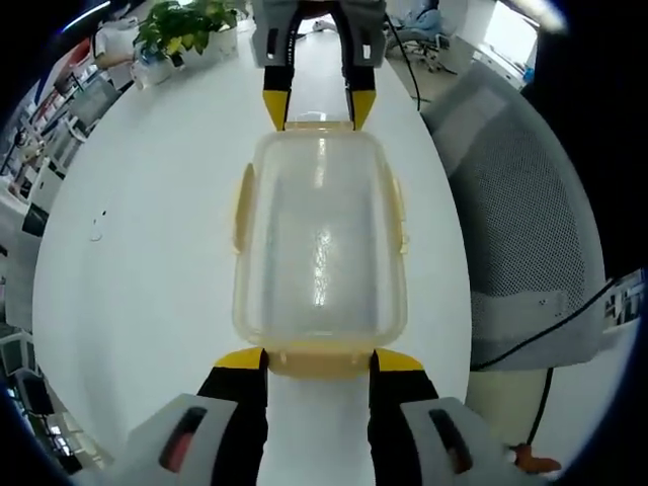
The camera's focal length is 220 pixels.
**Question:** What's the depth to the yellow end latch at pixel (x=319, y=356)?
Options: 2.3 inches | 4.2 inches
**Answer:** 4.2 inches

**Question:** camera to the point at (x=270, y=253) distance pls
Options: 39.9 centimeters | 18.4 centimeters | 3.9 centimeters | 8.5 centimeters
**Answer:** 18.4 centimeters

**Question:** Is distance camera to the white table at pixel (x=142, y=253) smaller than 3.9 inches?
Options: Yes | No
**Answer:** No

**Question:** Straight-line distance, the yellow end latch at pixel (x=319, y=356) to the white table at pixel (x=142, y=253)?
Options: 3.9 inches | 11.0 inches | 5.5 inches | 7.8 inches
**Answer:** 11.0 inches

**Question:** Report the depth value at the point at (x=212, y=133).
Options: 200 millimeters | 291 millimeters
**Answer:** 291 millimeters

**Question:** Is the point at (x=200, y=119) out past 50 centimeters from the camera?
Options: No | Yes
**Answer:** No

